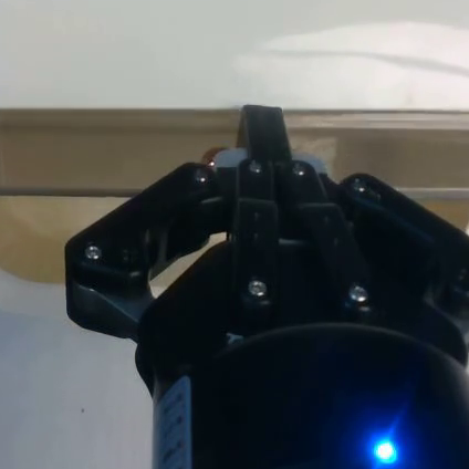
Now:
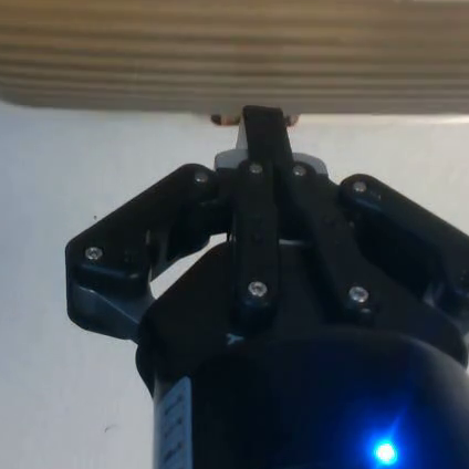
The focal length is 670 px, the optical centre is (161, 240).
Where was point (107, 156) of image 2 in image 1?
[95, 354]
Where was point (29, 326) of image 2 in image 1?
out of view
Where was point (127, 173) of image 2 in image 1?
[113, 369]
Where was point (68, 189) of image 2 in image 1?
[57, 385]
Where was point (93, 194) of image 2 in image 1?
[81, 389]
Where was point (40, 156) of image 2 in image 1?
[34, 355]
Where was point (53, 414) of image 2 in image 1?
out of view
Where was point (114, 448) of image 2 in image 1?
out of view
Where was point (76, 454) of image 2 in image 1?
out of view
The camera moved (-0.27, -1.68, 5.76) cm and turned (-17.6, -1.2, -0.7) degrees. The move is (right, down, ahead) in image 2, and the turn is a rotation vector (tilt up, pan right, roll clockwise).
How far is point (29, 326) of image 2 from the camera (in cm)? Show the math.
In image 1: out of view, so can't triangulate
Estimated depth ≈ 57.1 cm
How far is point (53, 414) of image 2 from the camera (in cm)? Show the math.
In image 1: out of view, so can't triangulate
Estimated depth ≈ 61.5 cm
